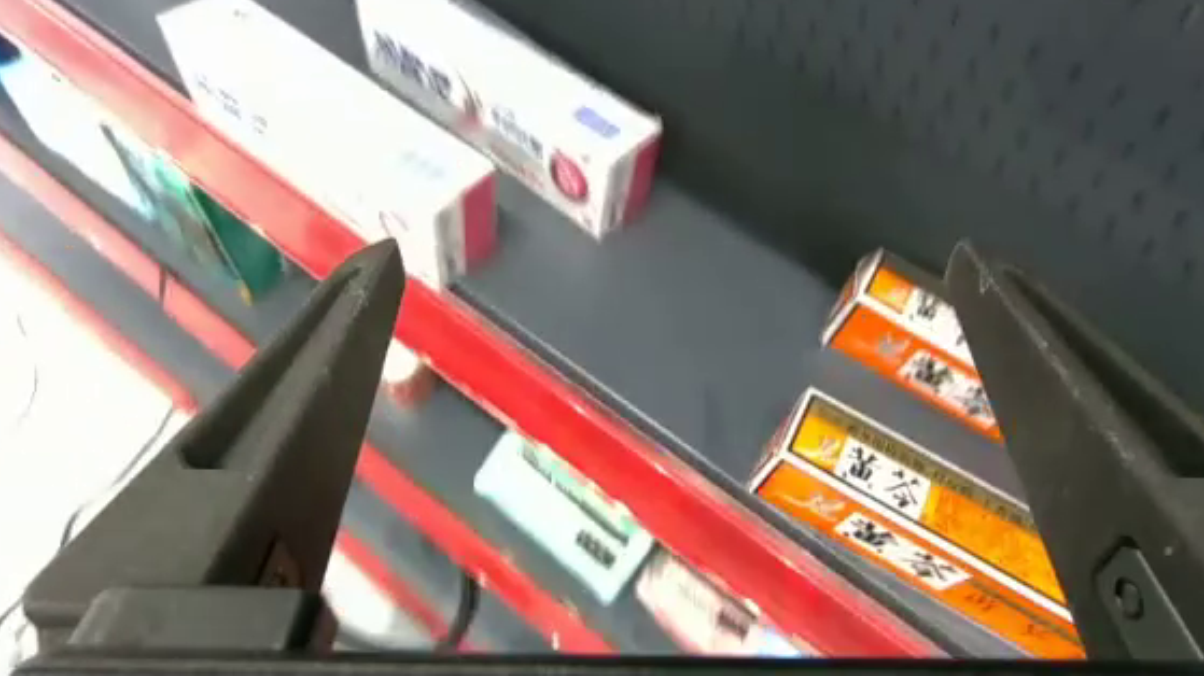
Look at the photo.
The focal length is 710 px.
- how long is the thing, the white toothpaste boxes near (397,106)
A: 10.0 centimeters
B: 20.4 centimeters
- B
- The orange toothpaste boxes near (907,487) and the white toothpaste boxes near (397,106): which is further from the camera?
A: the orange toothpaste boxes
B: the white toothpaste boxes
- B
